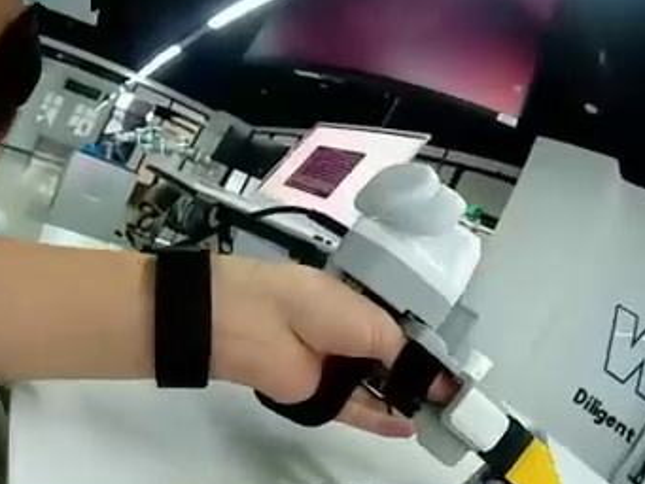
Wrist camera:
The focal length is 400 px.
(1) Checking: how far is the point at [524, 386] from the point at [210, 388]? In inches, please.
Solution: 106.9 inches
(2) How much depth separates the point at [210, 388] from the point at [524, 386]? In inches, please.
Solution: 83.6 inches
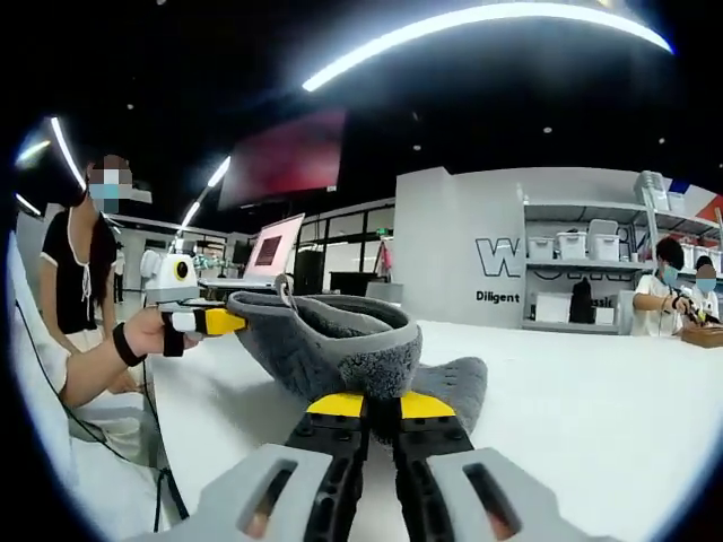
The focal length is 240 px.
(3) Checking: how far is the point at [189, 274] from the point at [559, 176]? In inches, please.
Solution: 129.5 inches
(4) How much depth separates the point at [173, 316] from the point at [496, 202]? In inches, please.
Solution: 91.8 inches
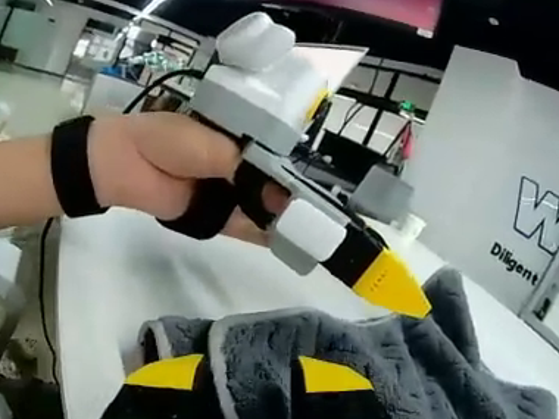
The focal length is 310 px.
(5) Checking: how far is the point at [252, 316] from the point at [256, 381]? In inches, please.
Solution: 1.6 inches
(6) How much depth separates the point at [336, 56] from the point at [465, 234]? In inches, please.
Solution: 68.8 inches
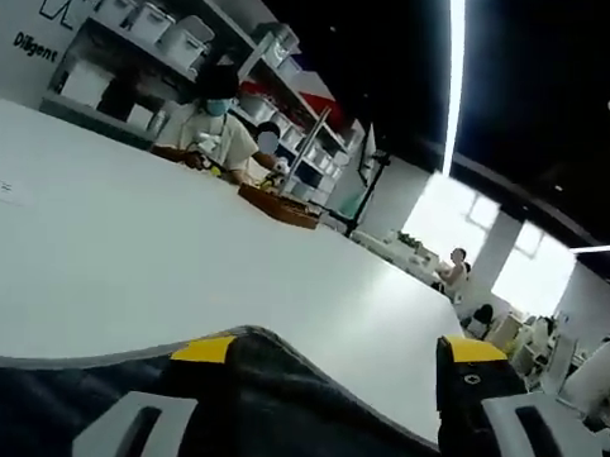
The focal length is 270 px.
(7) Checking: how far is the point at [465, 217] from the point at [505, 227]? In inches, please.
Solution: 36.3 inches
